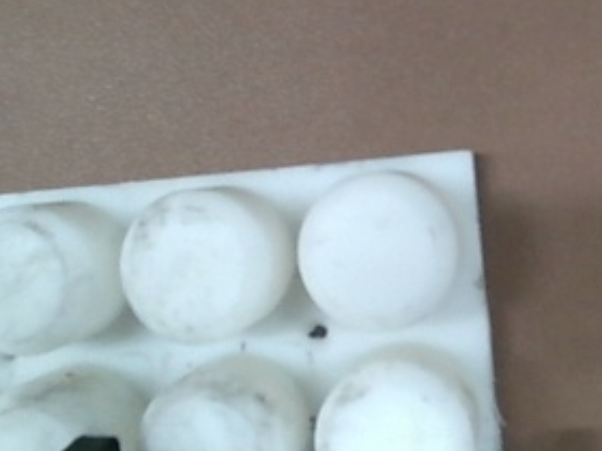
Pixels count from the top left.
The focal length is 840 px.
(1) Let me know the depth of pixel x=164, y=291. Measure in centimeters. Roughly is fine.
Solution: 15 cm
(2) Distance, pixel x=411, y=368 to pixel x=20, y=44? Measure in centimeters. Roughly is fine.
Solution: 11 cm
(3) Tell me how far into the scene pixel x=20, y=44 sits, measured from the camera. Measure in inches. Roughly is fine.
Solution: 7 in
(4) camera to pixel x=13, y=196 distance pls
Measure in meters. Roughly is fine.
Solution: 0.18 m
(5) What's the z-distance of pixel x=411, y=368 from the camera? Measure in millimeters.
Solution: 146 mm
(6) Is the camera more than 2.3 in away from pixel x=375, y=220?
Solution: yes
